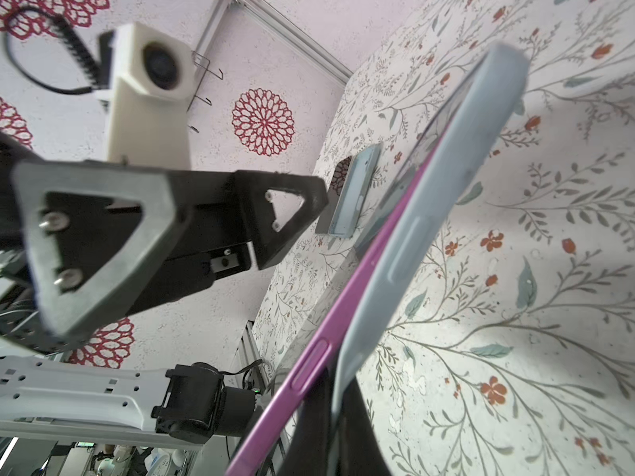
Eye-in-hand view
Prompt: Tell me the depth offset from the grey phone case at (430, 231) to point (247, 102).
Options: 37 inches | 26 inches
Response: 26 inches

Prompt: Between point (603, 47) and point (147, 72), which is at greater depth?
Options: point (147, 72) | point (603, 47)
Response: point (603, 47)

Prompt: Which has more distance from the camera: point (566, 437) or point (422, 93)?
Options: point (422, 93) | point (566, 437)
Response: point (422, 93)

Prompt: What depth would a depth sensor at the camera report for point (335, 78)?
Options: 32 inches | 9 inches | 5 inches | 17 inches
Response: 32 inches

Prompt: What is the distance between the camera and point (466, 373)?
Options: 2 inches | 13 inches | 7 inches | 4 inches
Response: 7 inches

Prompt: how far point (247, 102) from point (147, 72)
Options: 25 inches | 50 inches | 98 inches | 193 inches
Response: 25 inches

